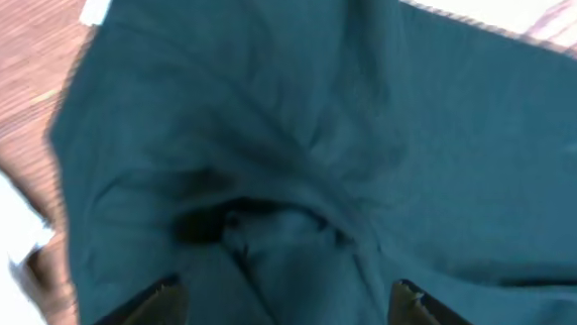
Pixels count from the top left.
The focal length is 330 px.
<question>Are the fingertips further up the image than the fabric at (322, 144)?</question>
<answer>no</answer>
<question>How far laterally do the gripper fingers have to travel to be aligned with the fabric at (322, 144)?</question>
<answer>2.2 centimetres right</answer>
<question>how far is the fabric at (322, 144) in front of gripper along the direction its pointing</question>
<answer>12.3 centimetres</answer>
